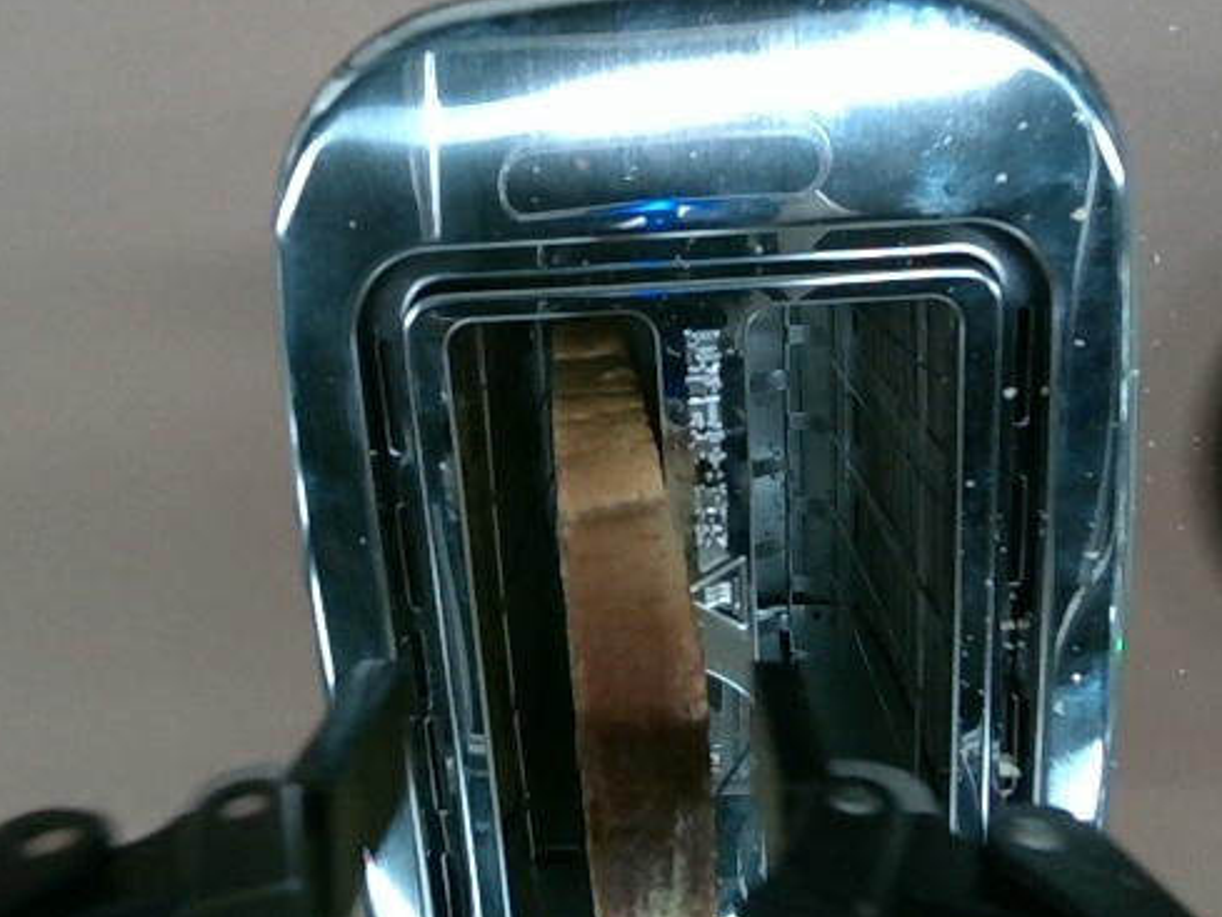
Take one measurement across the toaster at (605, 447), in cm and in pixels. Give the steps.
Actual size ~ 14.6 cm
Endpoints: (295, 459), (1129, 428)
Size in the image = sqrt((1129 - 295)**2 + (459 - 428)**2) = 835 px
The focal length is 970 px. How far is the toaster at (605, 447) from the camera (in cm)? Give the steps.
Depth = focal length * actual size / size in the image = 970 * 14.6 / 835 = 17.0 cm
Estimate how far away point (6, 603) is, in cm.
38.1
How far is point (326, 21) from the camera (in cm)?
32.7
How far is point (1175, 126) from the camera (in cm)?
32.9
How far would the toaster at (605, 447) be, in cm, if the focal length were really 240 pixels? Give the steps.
Depth = focal length * actual size / size in the image = 240 * 14.6 / 835 = 4.2 cm
